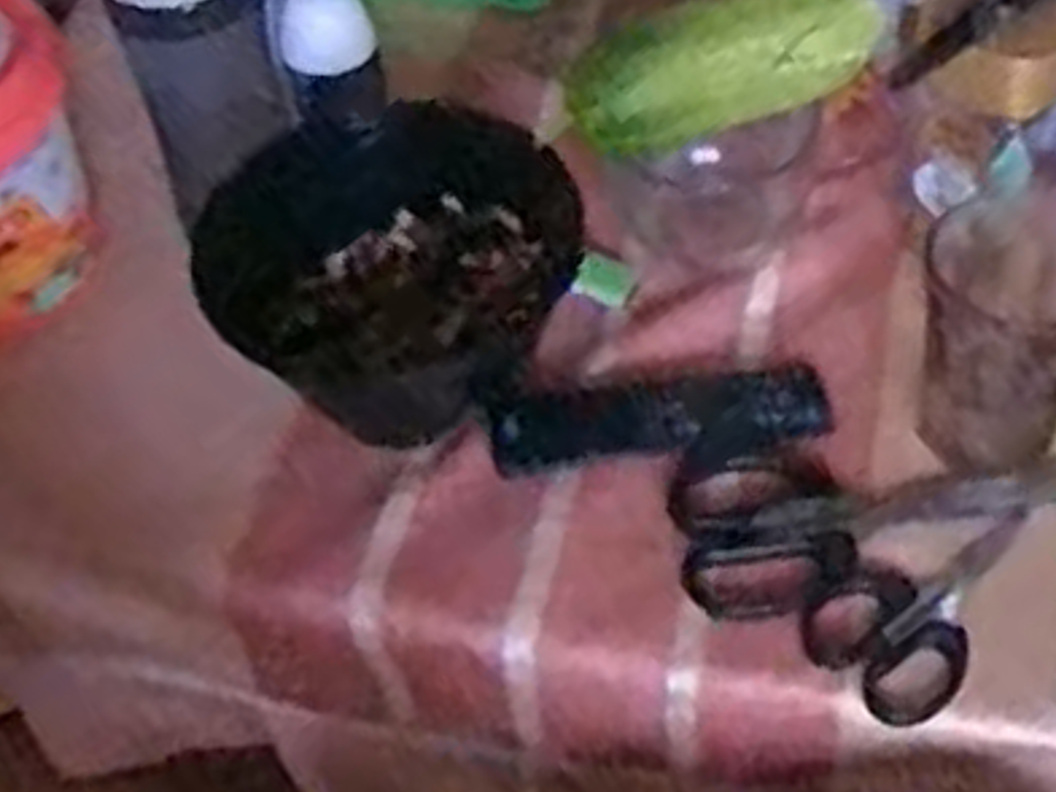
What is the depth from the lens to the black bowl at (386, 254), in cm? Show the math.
Edge pixels: (253, 151), (532, 351)
Actual size across the view ~ 15.5 cm
Size in pixels = sqrt((532 - 253)**2 + (351 - 151)**2) = 343 px
Focal length ~ 1650 px
Distance = focal length * actual size / size in pixels = 1650 * 15.5 / 343 = 74.6 cm
